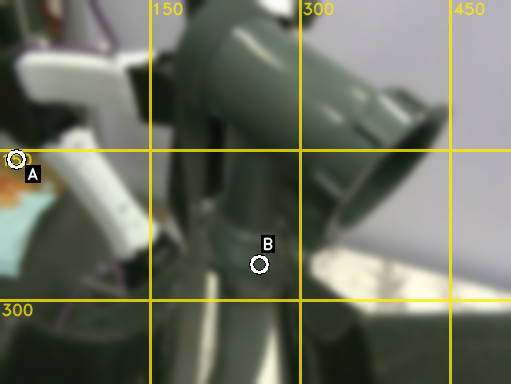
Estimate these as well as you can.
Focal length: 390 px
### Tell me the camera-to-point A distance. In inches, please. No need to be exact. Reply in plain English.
Around 33 inches.

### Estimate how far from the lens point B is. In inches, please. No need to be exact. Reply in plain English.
The camera is 9 inches from point B.

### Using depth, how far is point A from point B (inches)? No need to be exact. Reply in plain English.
32 inches or so.

